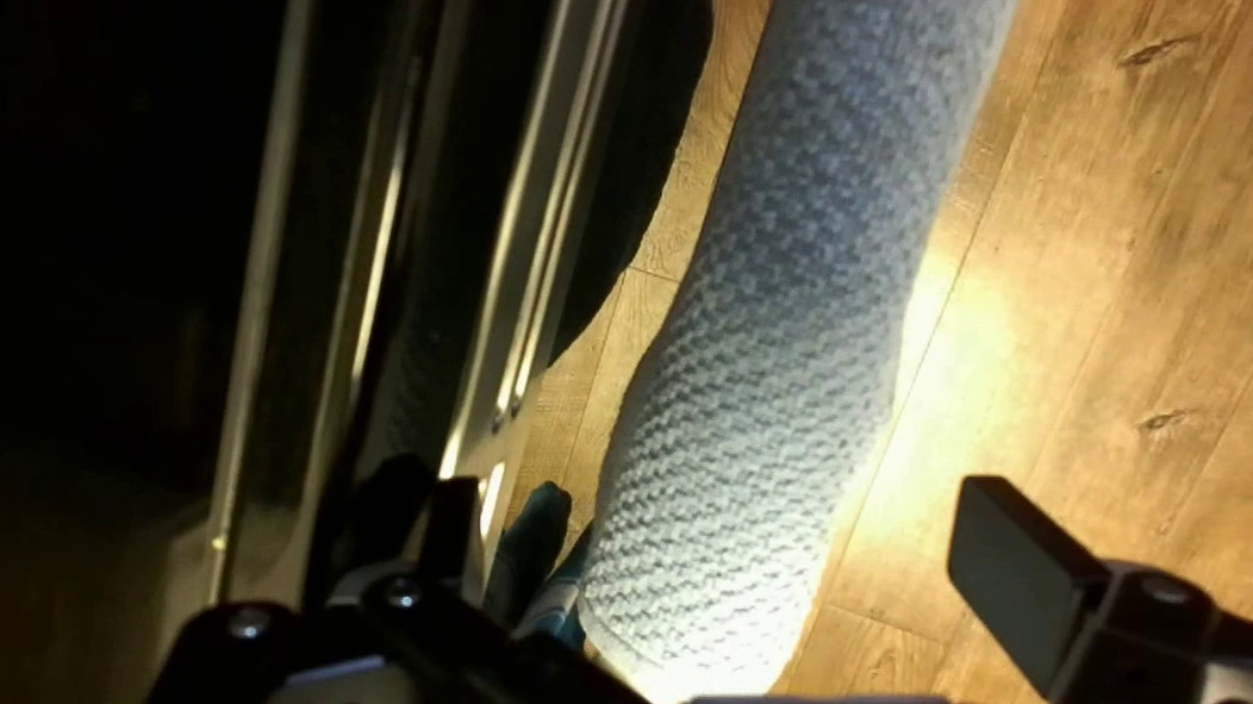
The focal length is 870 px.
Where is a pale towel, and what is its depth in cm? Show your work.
Pixel: (779, 359)
Opposite edges: (678, 293), (896, 374)
Apparent size = sqrt((896 - 678)**2 + (374 - 293)**2) = 233 px
Real size ~ 4.6 cm
Depth = focal length * real size / apparent size = 870 * 4.6 / 233 = 17.2 cm
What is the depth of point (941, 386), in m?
0.98
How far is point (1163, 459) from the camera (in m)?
0.94
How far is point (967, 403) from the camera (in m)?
0.97
